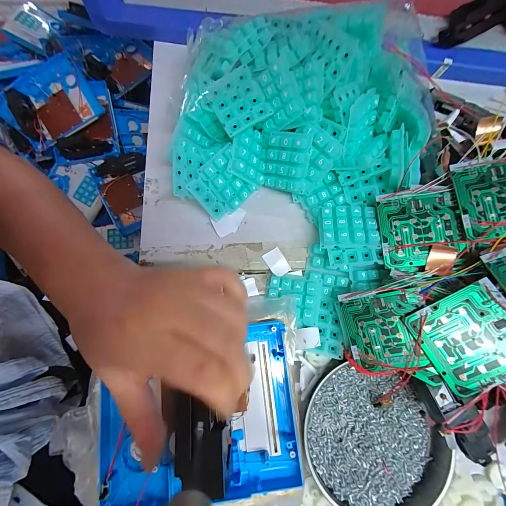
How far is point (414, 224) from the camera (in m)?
0.242
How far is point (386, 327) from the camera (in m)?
0.237
